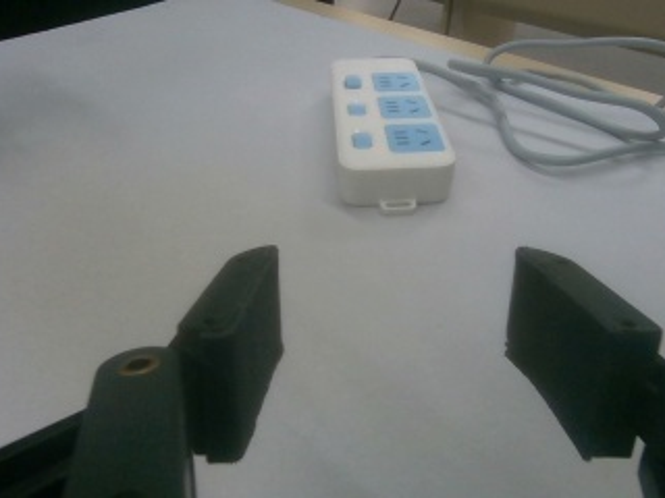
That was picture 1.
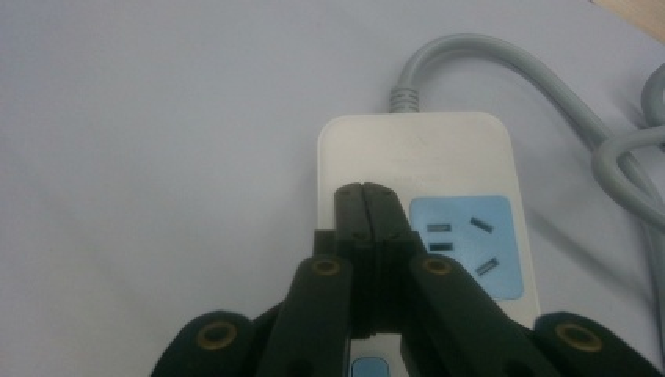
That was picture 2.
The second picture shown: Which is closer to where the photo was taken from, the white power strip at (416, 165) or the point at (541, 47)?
The white power strip at (416, 165)
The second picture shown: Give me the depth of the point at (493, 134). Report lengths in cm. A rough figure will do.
12 cm
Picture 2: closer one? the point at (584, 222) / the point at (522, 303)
The point at (522, 303)
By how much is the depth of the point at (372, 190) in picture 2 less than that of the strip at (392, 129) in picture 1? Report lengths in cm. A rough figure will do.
19 cm
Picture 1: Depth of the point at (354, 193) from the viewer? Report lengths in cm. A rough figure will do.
28 cm
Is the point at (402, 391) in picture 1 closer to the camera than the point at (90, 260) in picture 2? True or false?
False
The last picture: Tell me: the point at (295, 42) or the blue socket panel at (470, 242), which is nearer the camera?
The blue socket panel at (470, 242)
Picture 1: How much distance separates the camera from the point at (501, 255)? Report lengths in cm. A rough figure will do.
25 cm
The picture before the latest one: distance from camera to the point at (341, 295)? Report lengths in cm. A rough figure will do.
23 cm
